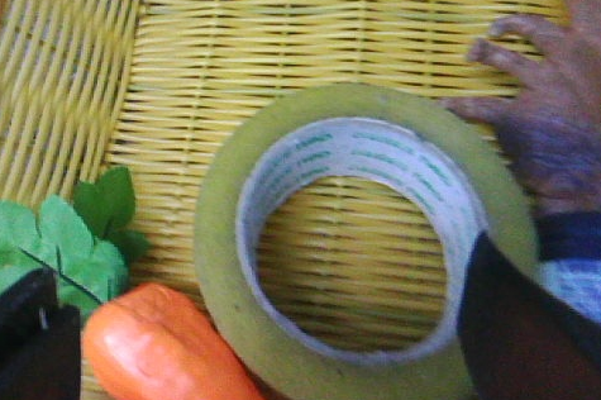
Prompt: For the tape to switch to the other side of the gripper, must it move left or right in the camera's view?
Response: left

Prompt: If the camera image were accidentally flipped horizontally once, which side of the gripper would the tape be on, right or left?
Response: left

